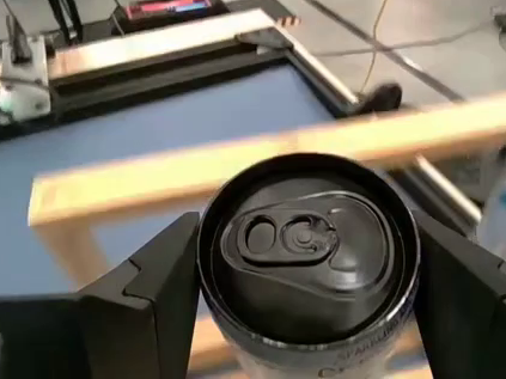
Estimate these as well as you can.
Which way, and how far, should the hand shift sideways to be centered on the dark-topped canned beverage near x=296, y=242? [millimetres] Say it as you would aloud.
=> three millimetres to the left
